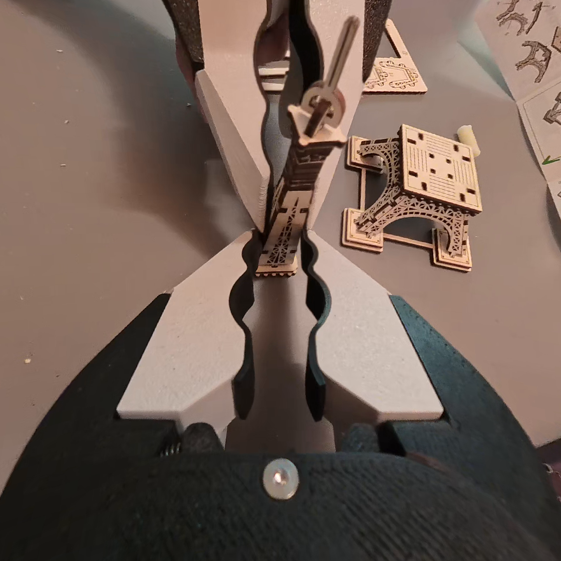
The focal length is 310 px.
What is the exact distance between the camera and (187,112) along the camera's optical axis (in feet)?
0.636

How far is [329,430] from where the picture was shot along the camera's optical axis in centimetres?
15.0

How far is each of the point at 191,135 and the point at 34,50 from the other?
111 millimetres

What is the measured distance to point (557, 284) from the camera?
20.8cm

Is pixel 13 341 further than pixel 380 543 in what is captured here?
Yes

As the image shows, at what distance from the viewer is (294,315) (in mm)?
165

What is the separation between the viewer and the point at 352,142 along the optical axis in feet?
0.671

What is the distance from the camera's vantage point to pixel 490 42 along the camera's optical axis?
0.872 ft

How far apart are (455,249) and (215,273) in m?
0.154

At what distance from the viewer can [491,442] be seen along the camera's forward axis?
0.060 metres

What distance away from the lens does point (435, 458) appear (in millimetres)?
58

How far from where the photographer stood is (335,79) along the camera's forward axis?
0.288 ft

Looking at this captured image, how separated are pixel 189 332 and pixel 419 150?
0.160 meters

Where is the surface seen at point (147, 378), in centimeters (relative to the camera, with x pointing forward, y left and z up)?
(7.1, 2.9, -2.1)

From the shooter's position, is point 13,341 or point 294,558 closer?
point 294,558

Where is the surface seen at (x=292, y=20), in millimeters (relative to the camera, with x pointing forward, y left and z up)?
(121, -5, 107)

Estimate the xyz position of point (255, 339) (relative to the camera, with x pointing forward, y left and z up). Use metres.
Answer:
(0.157, 0.012, -0.028)

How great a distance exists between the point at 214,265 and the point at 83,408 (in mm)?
54

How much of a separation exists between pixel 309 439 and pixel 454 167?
163 mm

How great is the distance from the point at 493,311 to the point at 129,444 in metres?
0.204
